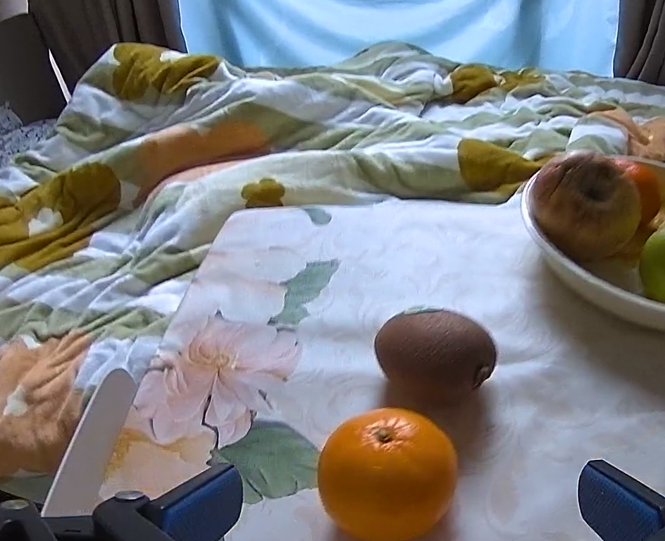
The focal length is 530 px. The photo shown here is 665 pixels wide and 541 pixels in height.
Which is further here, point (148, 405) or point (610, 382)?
point (148, 405)

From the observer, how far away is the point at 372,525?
183mm

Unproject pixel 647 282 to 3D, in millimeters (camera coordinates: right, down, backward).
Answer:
(185, 2, -272)

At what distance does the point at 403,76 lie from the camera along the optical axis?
113.1 centimetres

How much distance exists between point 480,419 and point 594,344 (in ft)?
0.286

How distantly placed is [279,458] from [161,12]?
1442mm

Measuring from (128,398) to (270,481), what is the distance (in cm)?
9.8

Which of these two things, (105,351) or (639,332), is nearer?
(639,332)

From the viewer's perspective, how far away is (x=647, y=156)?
0.792m

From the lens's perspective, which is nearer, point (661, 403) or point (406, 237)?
point (661, 403)

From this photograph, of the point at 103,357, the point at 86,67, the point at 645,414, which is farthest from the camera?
the point at 86,67

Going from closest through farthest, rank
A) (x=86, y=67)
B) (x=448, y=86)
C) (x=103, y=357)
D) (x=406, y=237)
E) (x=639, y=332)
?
1. (x=639, y=332)
2. (x=406, y=237)
3. (x=103, y=357)
4. (x=448, y=86)
5. (x=86, y=67)

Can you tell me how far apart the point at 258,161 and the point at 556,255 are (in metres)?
0.608

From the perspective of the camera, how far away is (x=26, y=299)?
2.339 feet

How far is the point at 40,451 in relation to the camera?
0.541 metres

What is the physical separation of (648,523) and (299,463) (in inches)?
7.21

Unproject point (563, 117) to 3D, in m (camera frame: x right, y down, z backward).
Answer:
(0.428, -0.308, -0.913)

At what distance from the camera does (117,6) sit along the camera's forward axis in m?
1.277

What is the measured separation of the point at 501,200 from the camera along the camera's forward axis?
2.364 ft

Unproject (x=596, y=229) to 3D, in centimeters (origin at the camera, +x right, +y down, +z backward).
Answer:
(15.4, -2.8, -28.4)

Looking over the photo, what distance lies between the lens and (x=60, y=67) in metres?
1.410

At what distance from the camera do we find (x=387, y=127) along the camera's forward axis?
89.8 cm

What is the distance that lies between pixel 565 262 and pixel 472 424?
11.0 cm
